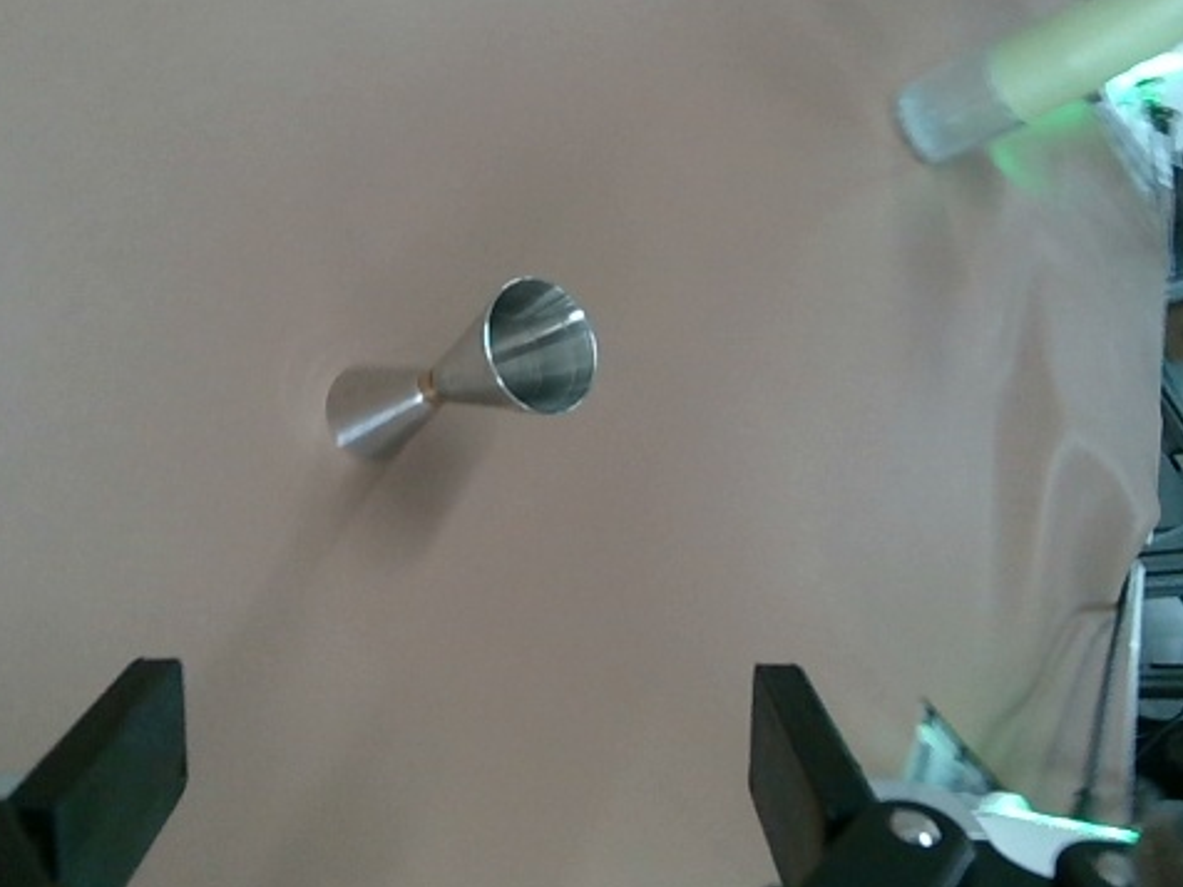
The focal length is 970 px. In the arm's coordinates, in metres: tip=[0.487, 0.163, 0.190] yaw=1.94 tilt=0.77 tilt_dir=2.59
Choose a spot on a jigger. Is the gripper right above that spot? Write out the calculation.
Jigger: at (528, 356)
Where the gripper would land: (132, 676)
Gap right in the picture: about 0.091 m
Gap up in the picture: about 0.102 m
Picture right, in the arm's axes = (cos(yaw), sin(yaw)) = (cos(1.94), sin(1.94)) = (-0.361, 0.933)
Picture up, in the arm's axes = (-sin(yaw), cos(yaw)) = (-0.933, -0.361)
Move = gap right * picture right + gap up * picture up = 0.091 * (-0.361, 0.933) + 0.102 * (-0.933, -0.361) = (-0.128, 0.048) m
New position = tip + move = (0.487, 0.163) + (-0.128, 0.048) = (0.359, 0.211) m
Length of the move = sqrt((-0.128)^2 + 0.048^2) = 0.137 m
Lined up (within 0.02 m)? 0.137 >= 0.02, so no
